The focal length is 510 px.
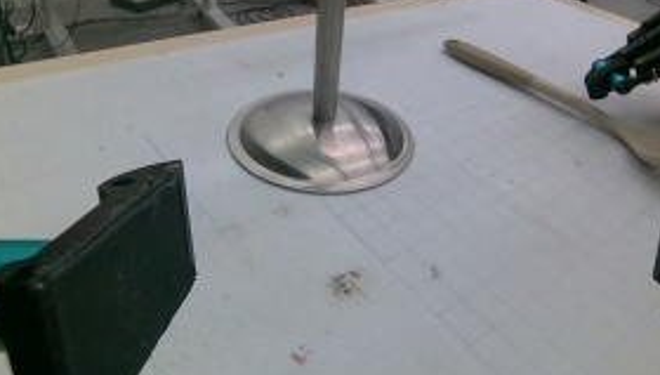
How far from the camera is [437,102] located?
18.70 inches

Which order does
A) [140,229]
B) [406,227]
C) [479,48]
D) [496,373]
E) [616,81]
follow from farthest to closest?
1. [479,48]
2. [616,81]
3. [406,227]
4. [496,373]
5. [140,229]

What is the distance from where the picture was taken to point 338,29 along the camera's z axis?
35.5 cm

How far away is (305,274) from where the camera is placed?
0.998ft

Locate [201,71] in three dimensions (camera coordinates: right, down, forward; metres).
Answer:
(-0.121, -0.110, 0.491)

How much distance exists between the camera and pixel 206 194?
35.4 cm

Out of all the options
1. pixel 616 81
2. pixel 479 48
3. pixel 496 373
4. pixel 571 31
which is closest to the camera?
pixel 496 373

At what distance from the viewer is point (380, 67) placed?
52.6 centimetres

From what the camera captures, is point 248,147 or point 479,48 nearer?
point 248,147

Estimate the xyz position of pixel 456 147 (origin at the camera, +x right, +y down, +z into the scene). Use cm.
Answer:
(10.5, -3.4, 41.8)

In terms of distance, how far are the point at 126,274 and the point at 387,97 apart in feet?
1.391

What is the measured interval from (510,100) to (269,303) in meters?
0.330

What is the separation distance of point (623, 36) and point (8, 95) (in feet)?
2.360

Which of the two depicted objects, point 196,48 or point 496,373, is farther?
point 196,48

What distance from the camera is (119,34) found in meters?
1.953

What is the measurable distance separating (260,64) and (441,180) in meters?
0.230

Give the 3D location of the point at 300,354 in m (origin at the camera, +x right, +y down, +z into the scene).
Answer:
(-0.014, 0.084, 0.265)

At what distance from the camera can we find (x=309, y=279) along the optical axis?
0.992ft

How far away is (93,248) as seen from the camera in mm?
65

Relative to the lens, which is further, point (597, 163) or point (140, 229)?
point (597, 163)

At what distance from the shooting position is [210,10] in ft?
6.766

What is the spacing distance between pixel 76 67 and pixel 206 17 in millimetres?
1711

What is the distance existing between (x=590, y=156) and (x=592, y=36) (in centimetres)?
32.1
